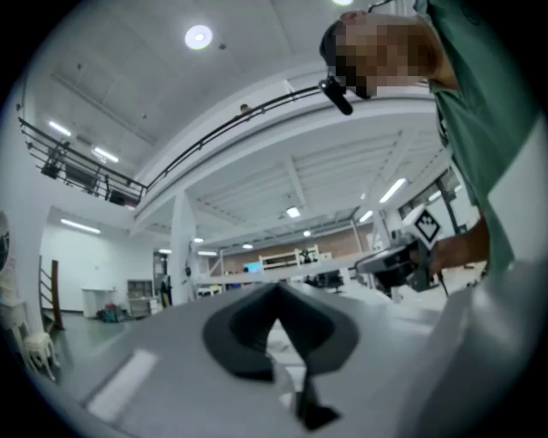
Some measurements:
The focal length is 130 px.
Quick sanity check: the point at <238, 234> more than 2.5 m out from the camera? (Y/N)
N.
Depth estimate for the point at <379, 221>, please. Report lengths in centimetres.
78.2 cm.
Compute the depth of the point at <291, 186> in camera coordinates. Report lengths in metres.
2.456 m.
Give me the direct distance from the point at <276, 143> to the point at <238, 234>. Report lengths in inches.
39.1 in.
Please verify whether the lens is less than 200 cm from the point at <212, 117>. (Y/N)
N.
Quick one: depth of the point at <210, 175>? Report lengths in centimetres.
144.8 cm.
